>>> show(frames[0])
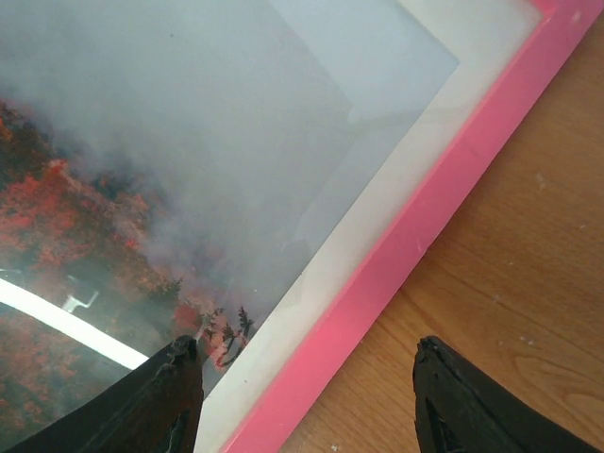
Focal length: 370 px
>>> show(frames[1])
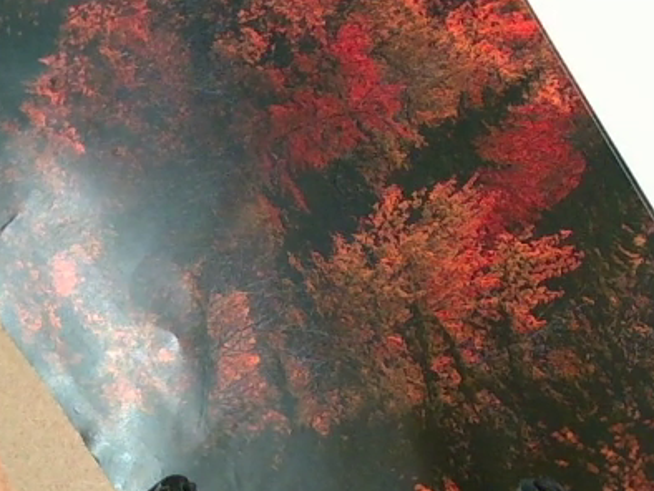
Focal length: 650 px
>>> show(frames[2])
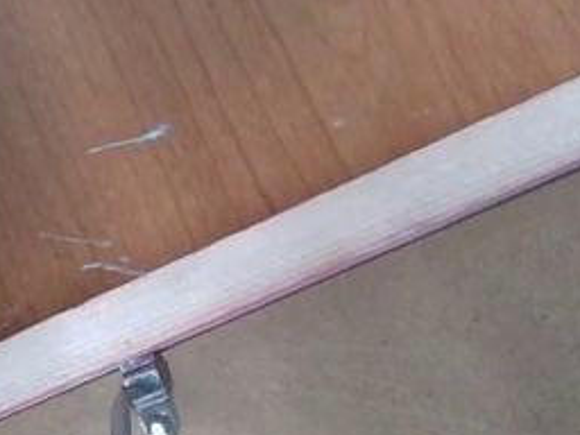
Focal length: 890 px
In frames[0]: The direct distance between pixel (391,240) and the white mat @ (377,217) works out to 1.4 cm.
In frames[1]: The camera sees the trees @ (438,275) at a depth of 15.9 cm.
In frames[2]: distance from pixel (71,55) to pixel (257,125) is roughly 4.9 cm
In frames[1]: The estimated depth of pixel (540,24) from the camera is 16.6 cm.
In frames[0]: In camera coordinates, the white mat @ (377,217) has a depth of 19.5 cm.
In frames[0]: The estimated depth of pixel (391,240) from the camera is 19.2 cm.
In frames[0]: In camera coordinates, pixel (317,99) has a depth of 20.6 cm.
